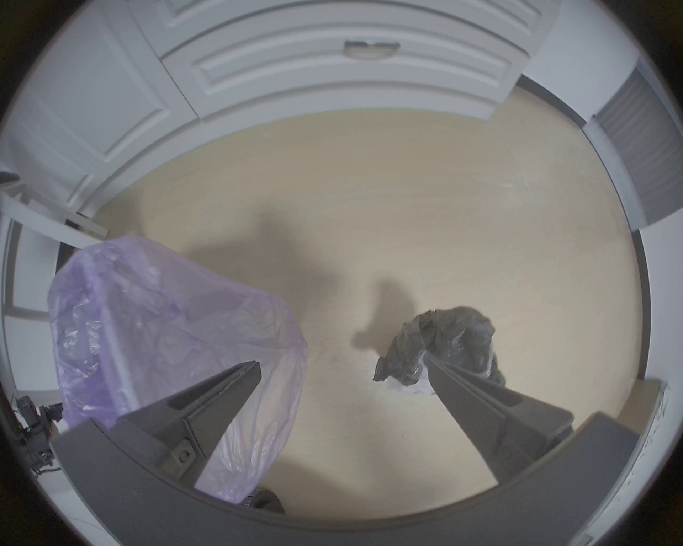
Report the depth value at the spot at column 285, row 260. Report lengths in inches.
roughly 11.8 in

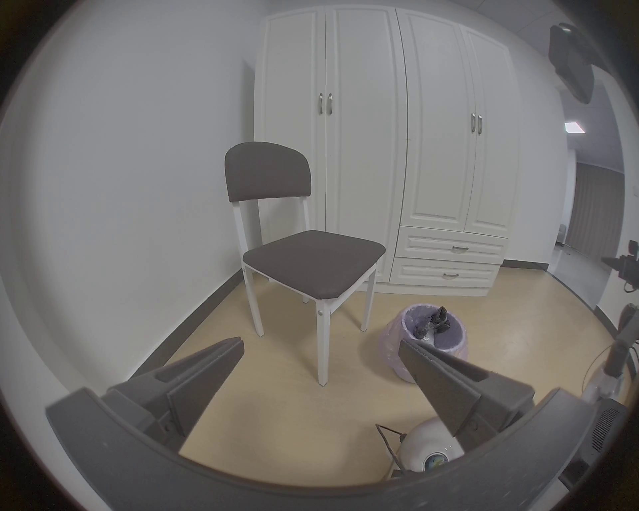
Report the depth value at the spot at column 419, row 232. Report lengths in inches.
roughly 33.5 in

